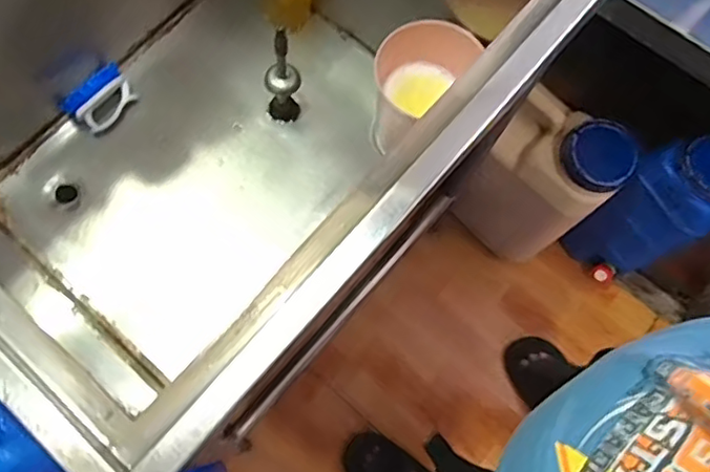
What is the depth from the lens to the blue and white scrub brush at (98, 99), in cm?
97.4
